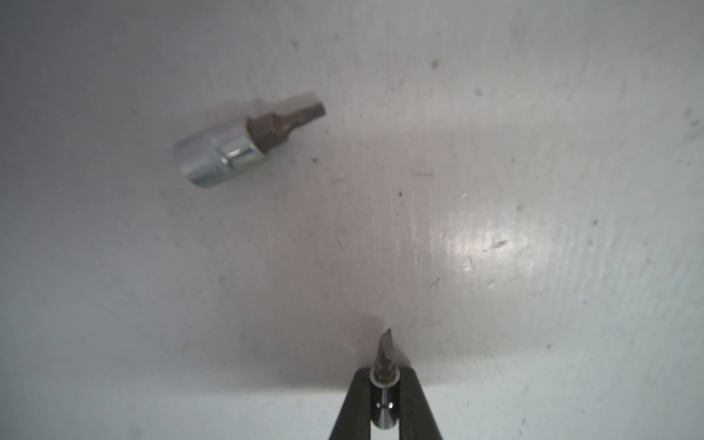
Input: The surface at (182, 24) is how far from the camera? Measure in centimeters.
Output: ~5.3 cm
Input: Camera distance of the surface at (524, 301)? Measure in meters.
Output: ~0.081 m
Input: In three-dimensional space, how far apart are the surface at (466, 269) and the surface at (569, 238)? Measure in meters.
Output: ~0.030 m
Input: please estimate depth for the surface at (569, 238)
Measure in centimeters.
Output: ~7.2 cm
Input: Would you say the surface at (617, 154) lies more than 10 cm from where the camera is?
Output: No
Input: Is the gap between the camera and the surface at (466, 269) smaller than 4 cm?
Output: No
